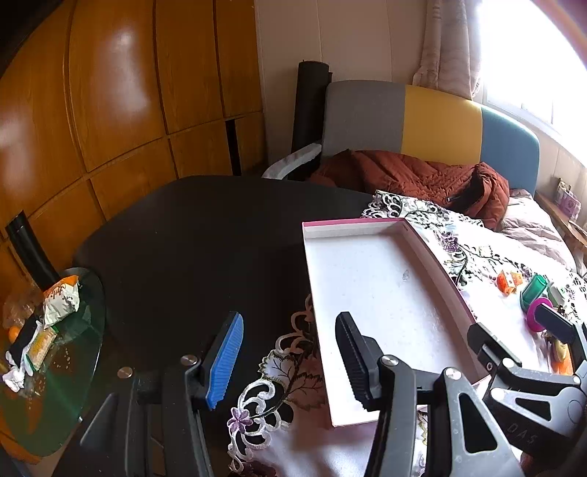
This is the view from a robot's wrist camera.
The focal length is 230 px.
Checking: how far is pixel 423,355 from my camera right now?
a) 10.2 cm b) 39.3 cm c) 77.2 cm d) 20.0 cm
d)
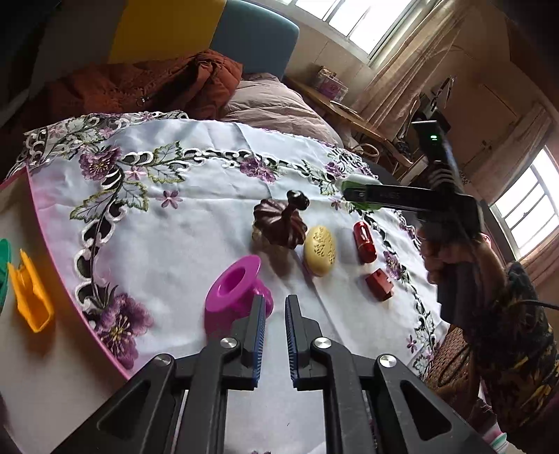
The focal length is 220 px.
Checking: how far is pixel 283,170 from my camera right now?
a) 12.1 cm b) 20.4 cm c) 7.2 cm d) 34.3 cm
d)
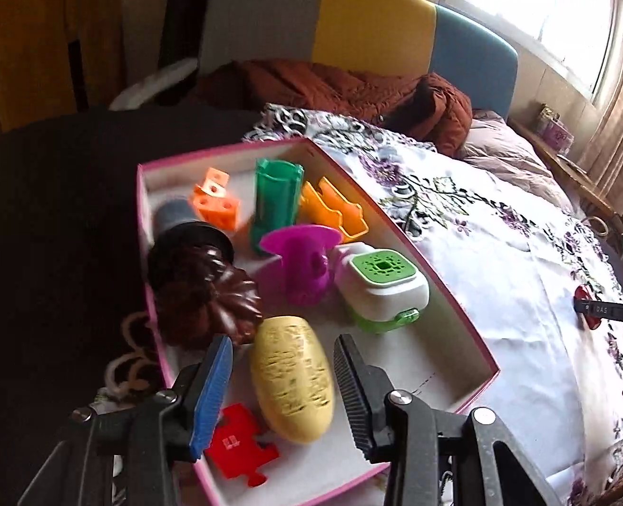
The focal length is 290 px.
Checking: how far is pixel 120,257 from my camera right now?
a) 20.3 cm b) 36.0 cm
a)
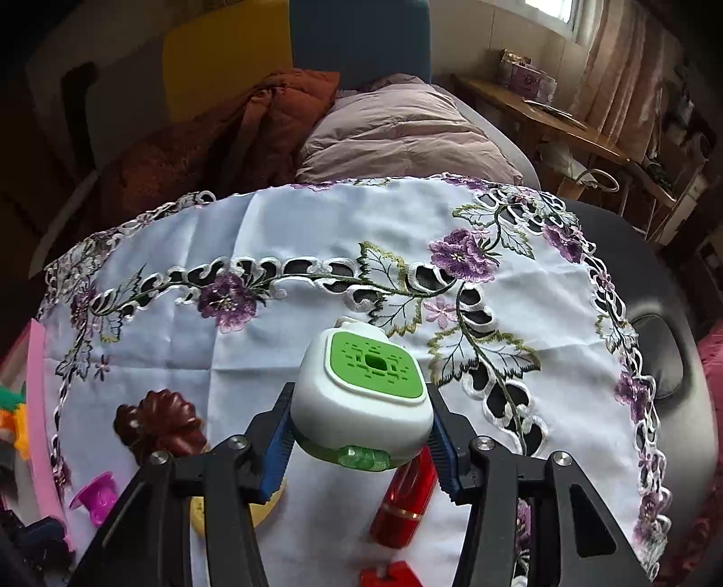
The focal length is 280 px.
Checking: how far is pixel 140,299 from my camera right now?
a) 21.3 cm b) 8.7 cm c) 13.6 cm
a)
